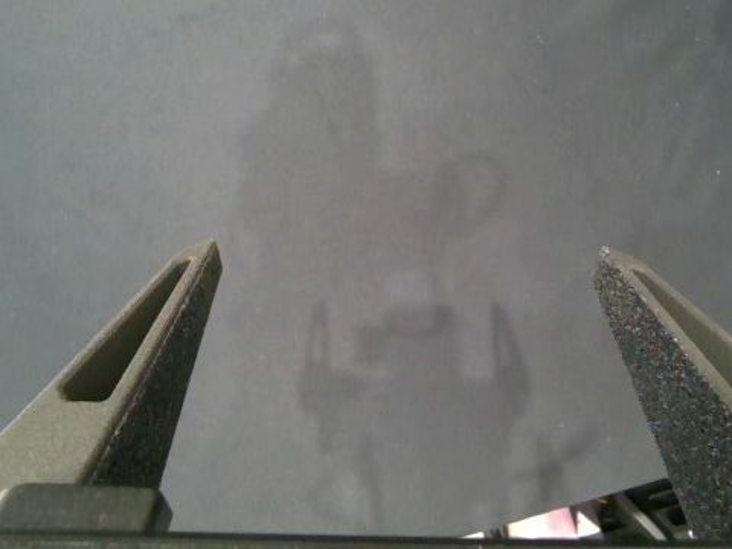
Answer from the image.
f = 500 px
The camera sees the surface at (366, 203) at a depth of 0.297 meters.
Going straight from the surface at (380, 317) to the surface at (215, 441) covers 0.125 meters.
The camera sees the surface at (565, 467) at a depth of 0.285 meters.
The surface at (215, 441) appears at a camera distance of 0.300 meters.
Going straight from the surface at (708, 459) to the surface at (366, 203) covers 0.234 meters.
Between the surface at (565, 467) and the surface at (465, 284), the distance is 0.120 meters.
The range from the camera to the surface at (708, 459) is 0.082 meters.
